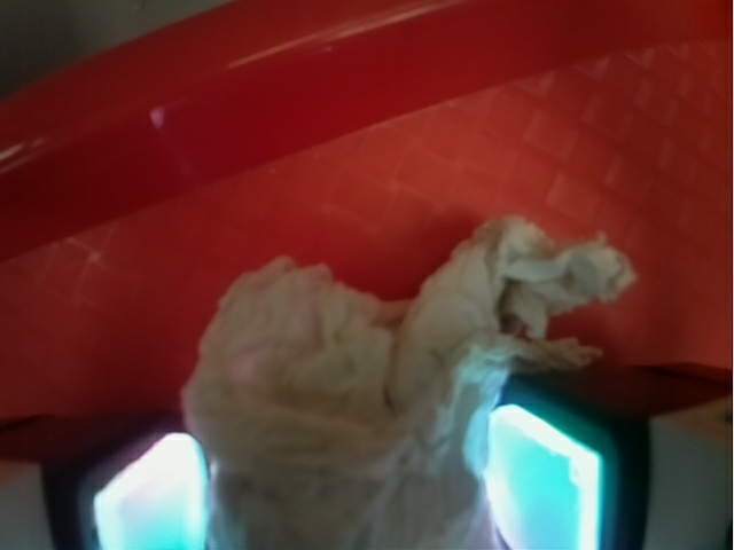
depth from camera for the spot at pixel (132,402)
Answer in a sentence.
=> The z-distance from the camera to the spot at pixel (132,402) is 0.093 m.
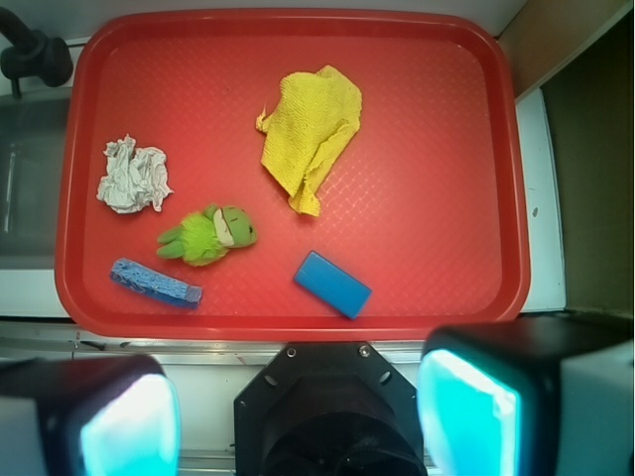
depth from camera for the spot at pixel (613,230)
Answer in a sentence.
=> The z-distance from the camera to the spot at pixel (613,230) is 0.237 m.
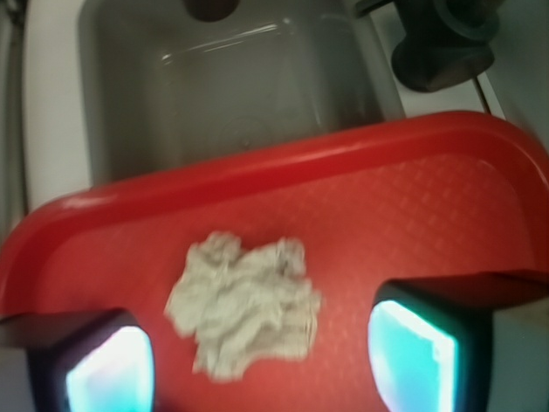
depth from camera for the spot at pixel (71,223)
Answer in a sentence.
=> The z-distance from the camera to the spot at pixel (71,223) is 0.142 m.
